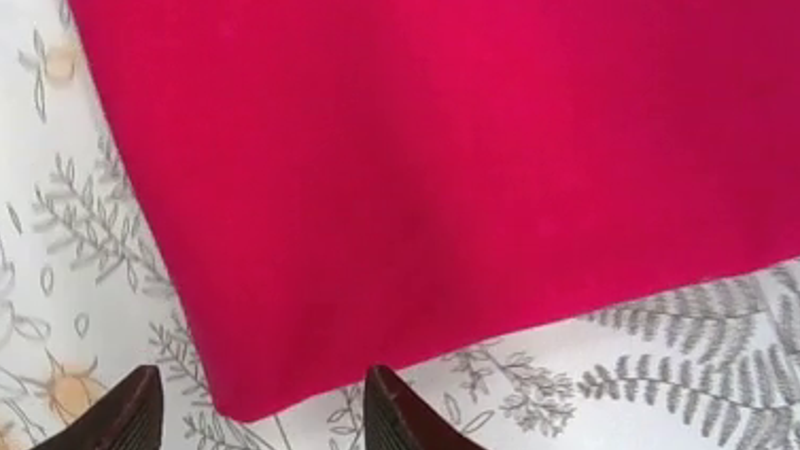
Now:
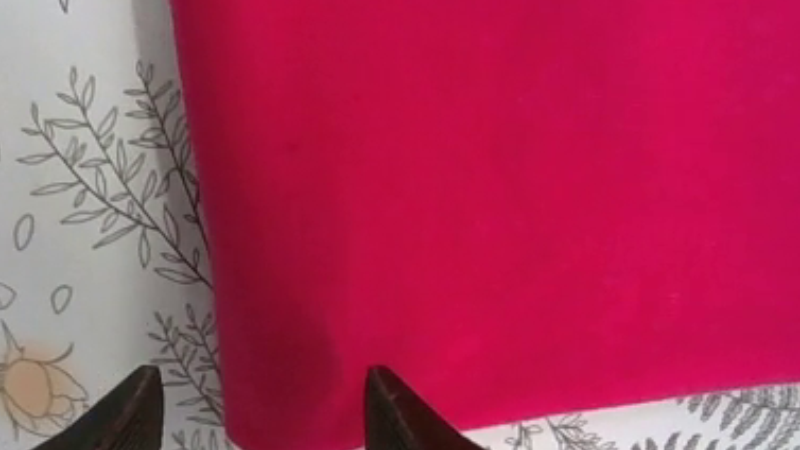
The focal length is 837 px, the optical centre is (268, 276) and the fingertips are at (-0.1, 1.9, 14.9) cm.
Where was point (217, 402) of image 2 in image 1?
[206, 386]
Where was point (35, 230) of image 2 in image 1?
[54, 277]
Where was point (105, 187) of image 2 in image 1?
[95, 236]
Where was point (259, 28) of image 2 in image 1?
[164, 96]
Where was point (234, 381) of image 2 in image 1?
[207, 365]
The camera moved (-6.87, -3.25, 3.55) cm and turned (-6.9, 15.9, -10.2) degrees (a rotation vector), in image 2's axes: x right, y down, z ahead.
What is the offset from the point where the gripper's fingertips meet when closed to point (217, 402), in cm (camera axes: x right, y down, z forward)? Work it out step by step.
Match in image 1: (206, 386)
Lens distortion: small
Without the rotation = (206, 386) rotated by (6.9, -15.9, 10.2) degrees = (-47, 253)
Shift in x = -47 - 217 = -264 px
Pixels from centre = -47 - 268 = -315 px
Depth = (focal length × move right - pixels from centre × move ahead) / shift = (837 × (-6.87) - (-315) × 3.55) / (-264) = (-5750.19 - (-1118.25)) / (-264) = -4631.94 / (-264) = 17.5 cm
Right of the camera = (x - centre x) × depth / focal length = (217 - 268) × 17.5 / 837 = -1.1 cm
Down from the camera = (y - centre y) × depth / focal length = (402 - 276) × 17.5 / 837 = 2.6 cm
Offset = (right, down, depth) - fingertips = (-1.1, 2.6, 17.5) - (-0.1, 1.9, 14.9) = (-1.0, 0.7, 2.6) cm
Between the fingers? no
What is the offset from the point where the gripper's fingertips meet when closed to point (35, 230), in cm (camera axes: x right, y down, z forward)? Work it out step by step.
Match in image 1: (54, 277)
Lens distortion: small
Without the rotation = (54, 277) rotated by (6.9, -15.9, 10.2) degrees = (-209, 104)
Shift in x = -209 - 35 = -244 px
Pixels from centre = -209 - 268 = -477 px
Depth = (focal length × move right - pixels from centre × move ahead) / shift = (837 × (-6.87) - (-477) × 3.55) / (-244) = (-5750.19 - (-1693.35)) / (-244) = -4056.84 / (-244) = 16.6 cm
Right of the camera = (x - centre x) × depth / focal length = (35 - 268) × 16.6 / 837 = -4.6 cm
Down from the camera = (y - centre y) × depth / focal length = (230 - 276) × 16.6 / 837 = -0.9 cm
Offset = (right, down, depth) - fingertips = (-4.6, -0.9, 16.6) - (-0.1, 1.9, 14.9) = (-4.5, -2.8, 1.7) cm
Between the fingers? no
